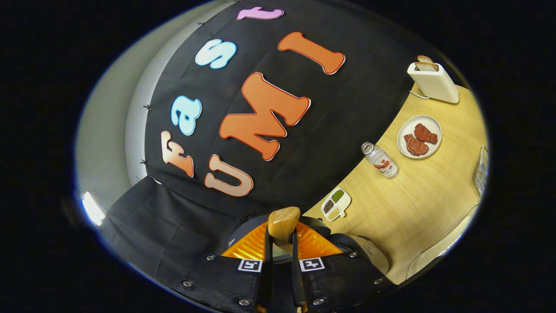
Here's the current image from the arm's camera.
Ranking the small bottle at (381, 161) and the spoon handle at (283, 225) by distance from the camera, which comes out farther?
Answer: I think the small bottle.
Next, the distance between point (206, 170) and point (222, 72).
Answer: It comes to 57.6 cm.
Please verify whether the lens is less than 52 cm from point (297, 166).
Answer: no
Let me check the distance from point (297, 166) to the small bottle at (381, 161).
Answer: Just about 38.6 cm.
what depth is point (344, 120) at
Answer: It's 53.4 cm away.
Say the depth of point (256, 155).
Answer: I'd estimate 63.4 cm.
Taking depth into account, what's the distance between the spoon handle at (283, 225) and point (242, 174)?
Answer: Somewhere around 61.4 cm.
